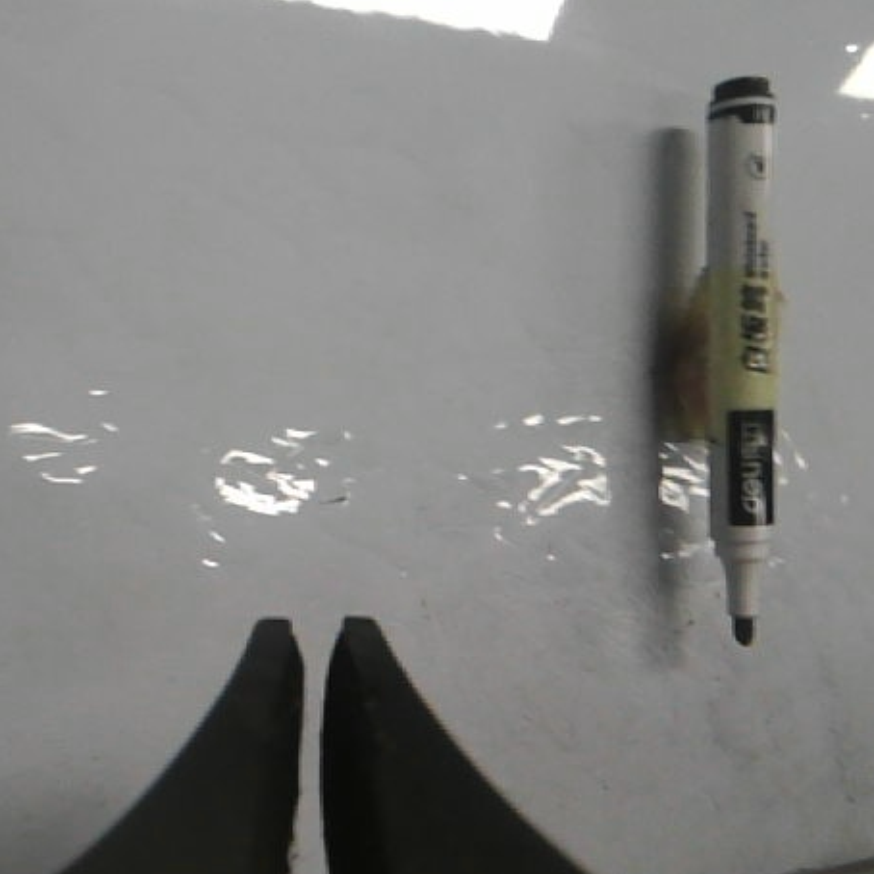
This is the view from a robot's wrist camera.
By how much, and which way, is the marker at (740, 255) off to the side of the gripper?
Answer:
Should be 4.1 inches to the right.
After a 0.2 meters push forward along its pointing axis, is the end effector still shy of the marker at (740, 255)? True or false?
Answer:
False.
